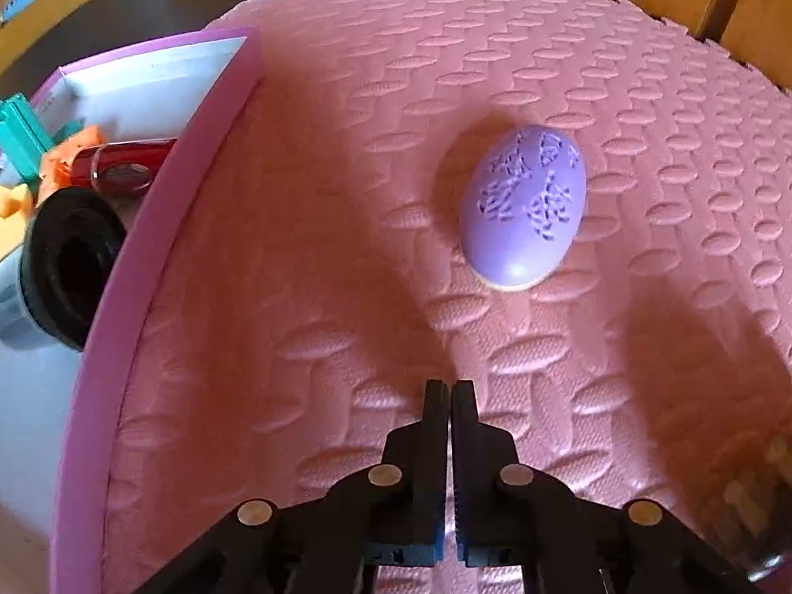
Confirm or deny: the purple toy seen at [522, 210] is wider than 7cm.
no
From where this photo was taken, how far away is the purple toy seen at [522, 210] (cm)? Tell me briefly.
Somewhere near 13cm.
